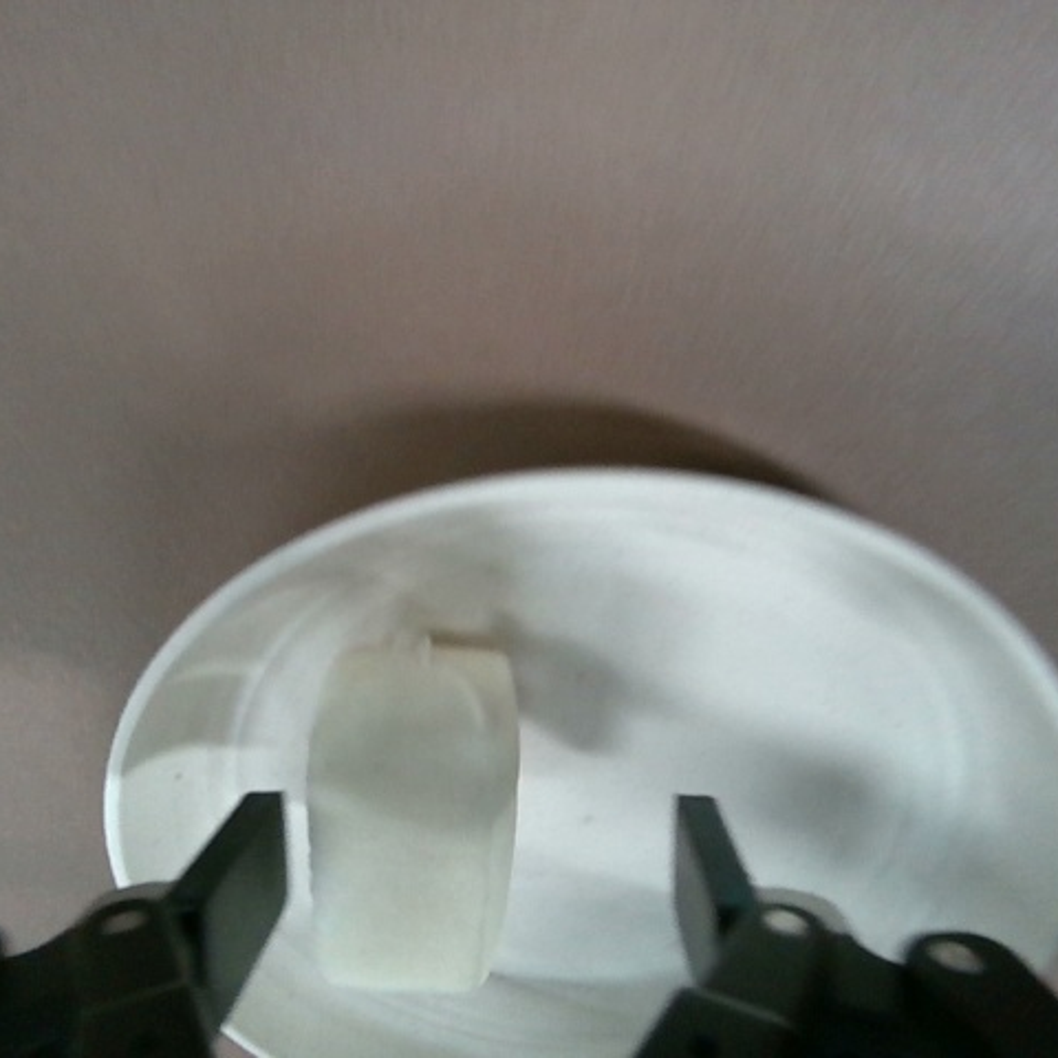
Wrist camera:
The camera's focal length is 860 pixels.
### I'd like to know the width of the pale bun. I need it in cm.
3.6

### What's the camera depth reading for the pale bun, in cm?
14.8

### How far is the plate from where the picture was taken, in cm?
17.3

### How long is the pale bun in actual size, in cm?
6.7

